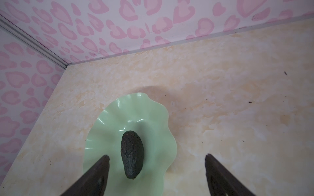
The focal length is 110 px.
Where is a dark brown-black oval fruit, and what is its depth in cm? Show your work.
Location: (132, 152)
Endpoints: (121, 156), (144, 152)
Apparent size = sqrt((144 - 121)^2 + (156 - 152)^2) = 23 px
True size ≈ 5.0 cm
Depth = focal length * true size / apparent size = 110 * 5.0 / 23 = 23.9 cm
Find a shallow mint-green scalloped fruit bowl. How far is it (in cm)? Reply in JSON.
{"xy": [129, 108], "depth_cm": 30.1}
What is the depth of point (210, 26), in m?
0.358
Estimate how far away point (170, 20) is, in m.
0.364
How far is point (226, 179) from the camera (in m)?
0.065
